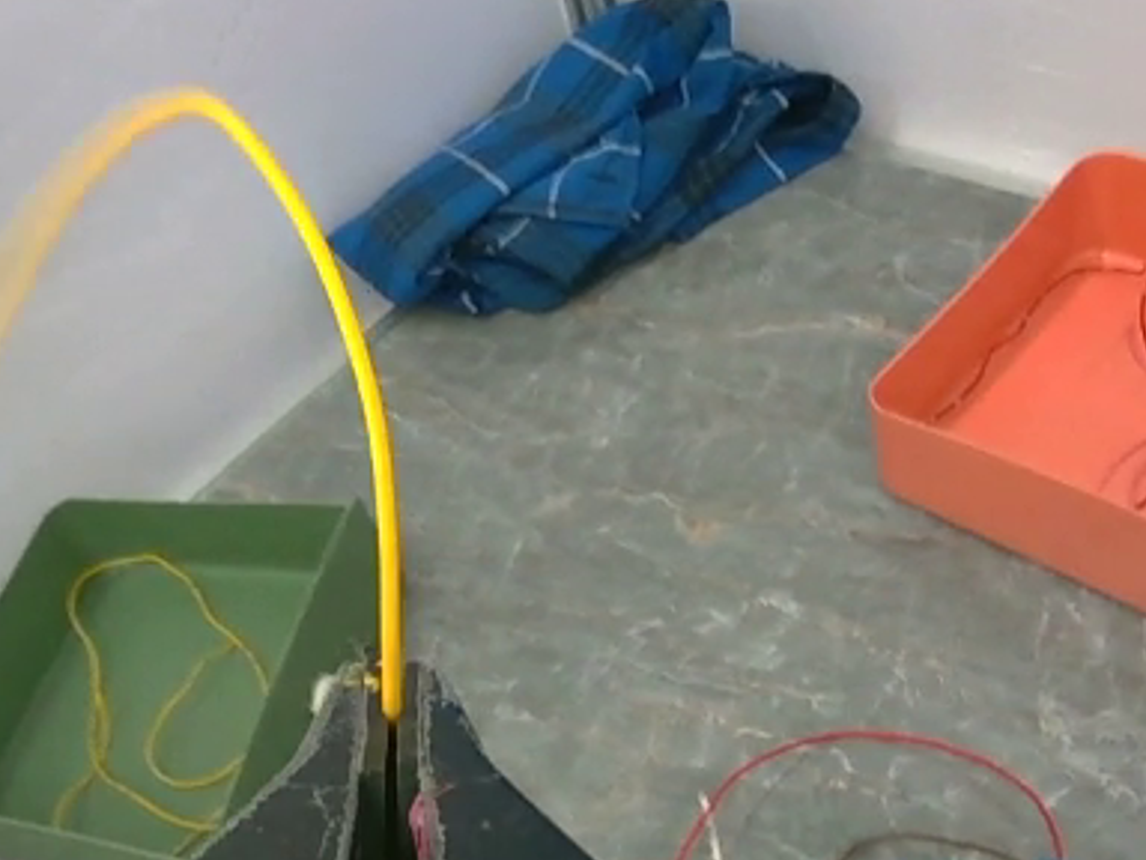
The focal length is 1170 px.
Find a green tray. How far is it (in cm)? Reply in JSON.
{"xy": [10, 768], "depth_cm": 60.7}
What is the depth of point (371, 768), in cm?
10.8
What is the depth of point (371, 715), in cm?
12.2
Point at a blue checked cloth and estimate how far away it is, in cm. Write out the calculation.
Position in the image: (646, 132)
Edge pixels: (372, 283), (760, 60)
Size in the image = √((760 − 372)² + (283 − 60)²) = 448 px
True size ≈ 25.9 cm
Depth = focal length × true size ÷ size in the image = 1170 × 25.9 ÷ 448 = 67.6 cm
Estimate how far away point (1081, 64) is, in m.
0.571
